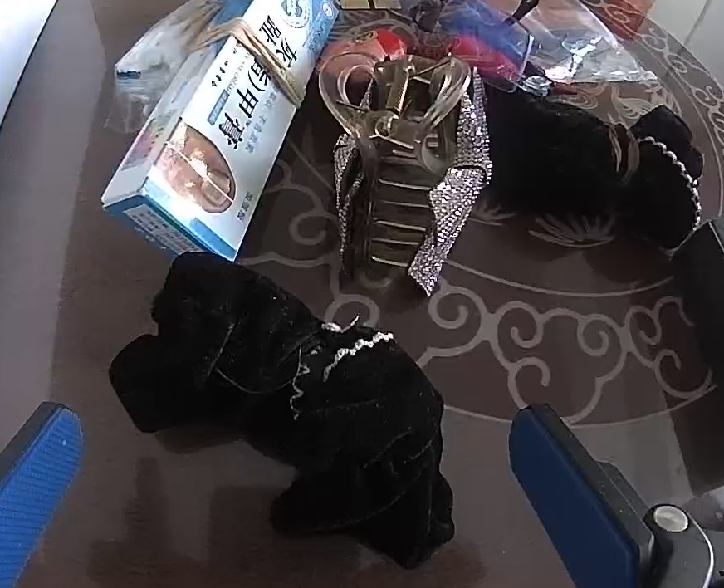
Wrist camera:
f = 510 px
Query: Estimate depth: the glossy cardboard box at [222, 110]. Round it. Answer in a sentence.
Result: The range from the camera to the glossy cardboard box at [222, 110] is 15 centimeters.
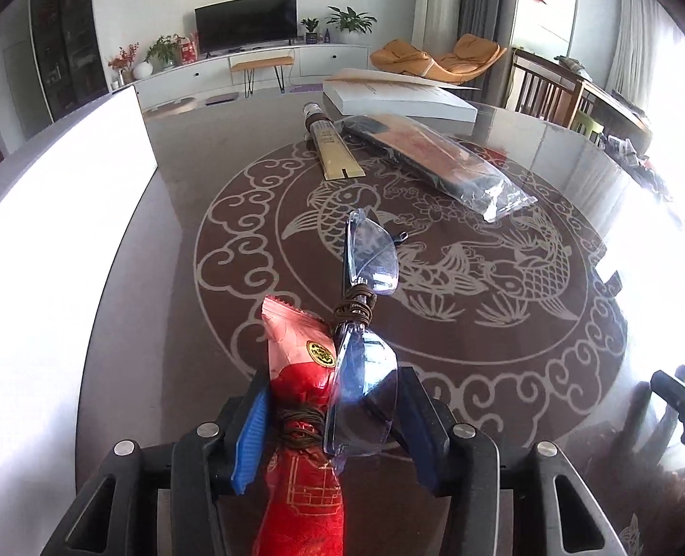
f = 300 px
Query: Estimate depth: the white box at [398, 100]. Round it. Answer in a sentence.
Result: The range from the camera to the white box at [398, 100] is 33 centimeters.
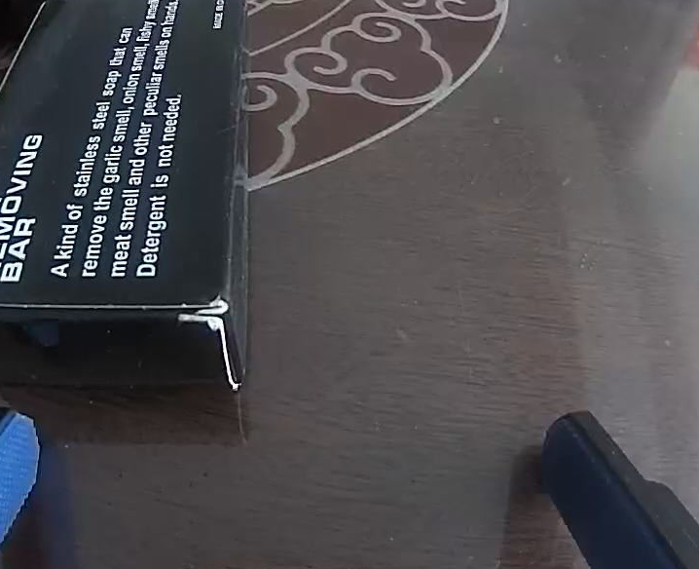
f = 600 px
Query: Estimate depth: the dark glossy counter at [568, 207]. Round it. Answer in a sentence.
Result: The range from the camera to the dark glossy counter at [568, 207] is 16 centimeters.
